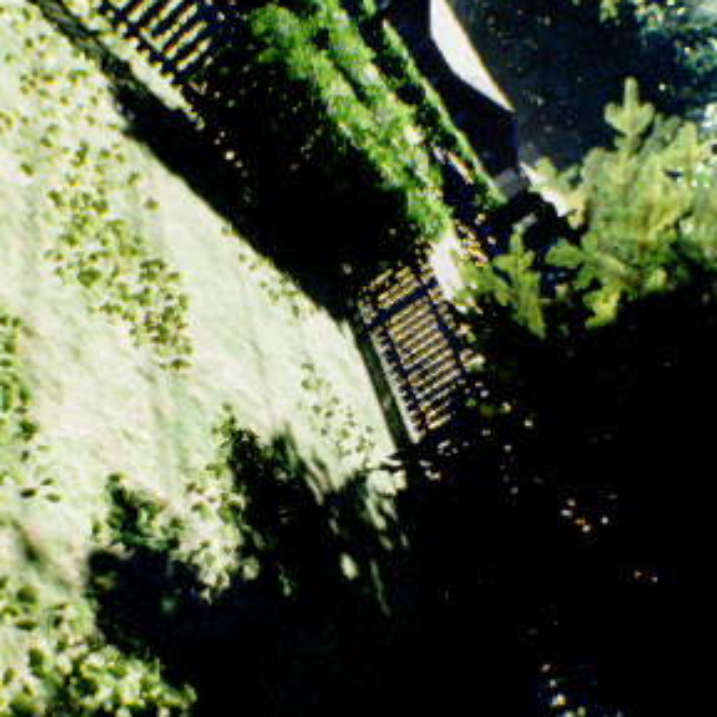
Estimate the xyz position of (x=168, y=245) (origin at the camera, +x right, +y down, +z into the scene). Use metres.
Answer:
(-1.84, -1.02, 7.66)

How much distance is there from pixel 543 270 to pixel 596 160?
43382 millimetres

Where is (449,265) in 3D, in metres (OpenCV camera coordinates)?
(3.01, -3.01, 28.30)

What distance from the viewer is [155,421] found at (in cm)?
555

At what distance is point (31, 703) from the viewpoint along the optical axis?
3149 mm

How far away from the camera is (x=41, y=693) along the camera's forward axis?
131 inches

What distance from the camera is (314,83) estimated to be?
10.2 metres

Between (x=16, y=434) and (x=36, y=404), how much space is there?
0.38 m

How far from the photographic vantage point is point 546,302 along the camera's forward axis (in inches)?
279

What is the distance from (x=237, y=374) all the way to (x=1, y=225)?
253 centimetres

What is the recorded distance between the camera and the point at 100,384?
5242 mm

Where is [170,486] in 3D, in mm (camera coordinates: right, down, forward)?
(-1281, 888, 5223)

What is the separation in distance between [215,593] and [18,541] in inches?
56.6

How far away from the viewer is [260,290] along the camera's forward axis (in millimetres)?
9228

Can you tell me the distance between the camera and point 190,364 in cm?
644

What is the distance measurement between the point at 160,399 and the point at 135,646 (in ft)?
7.30

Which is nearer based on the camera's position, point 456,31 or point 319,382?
point 319,382

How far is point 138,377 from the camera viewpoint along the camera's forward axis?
572 centimetres

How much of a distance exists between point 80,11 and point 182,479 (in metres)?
6.60
